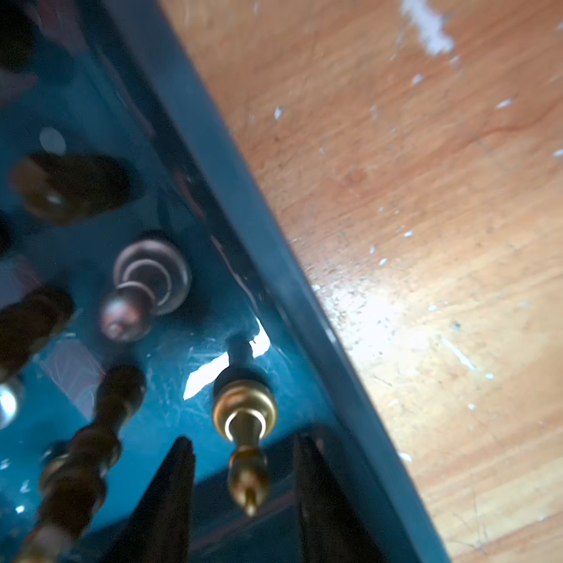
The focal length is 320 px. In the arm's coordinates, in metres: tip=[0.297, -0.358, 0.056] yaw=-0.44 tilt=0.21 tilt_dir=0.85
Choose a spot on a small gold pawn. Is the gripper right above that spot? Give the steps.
Small gold pawn: pixel (244, 413)
Where the gripper would land: (234, 397)
Error right in the picture ≈ 0.003 m
Error up in the picture ≈ -0.005 m
Picture right, in the arm's axes = (cos(yaw), sin(yaw)) = (cos(-0.44), sin(-0.44)) = (0.905, -0.426)
Picture up, in the arm's axes = (-sin(yaw), cos(yaw)) = (0.426, 0.905)
Move = error right * picture right + error up * picture up = 0.003 * (0.905, -0.426) + (-0.005) * (0.426, 0.905) = (0.001, -0.006) m
New position = tip + move = (0.297, -0.358) + (0.001, -0.006) = (0.298, -0.364) m
Distance to move = sqrt(0.001^2 + (-0.006)^2) = 0.006 m
Lined up (within 0.02 m)? 0.006 < 0.02, so yes
